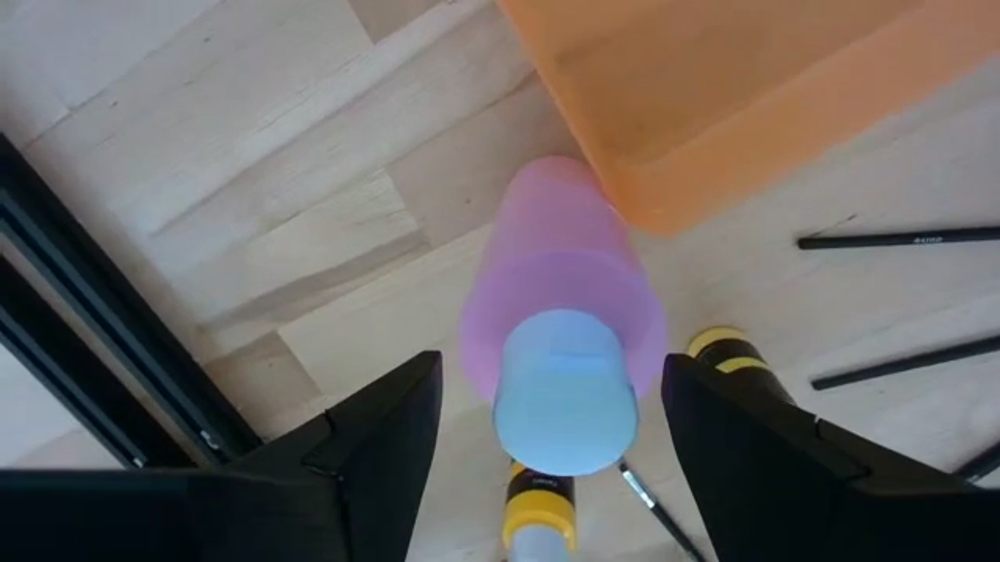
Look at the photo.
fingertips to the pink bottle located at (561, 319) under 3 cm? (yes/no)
yes
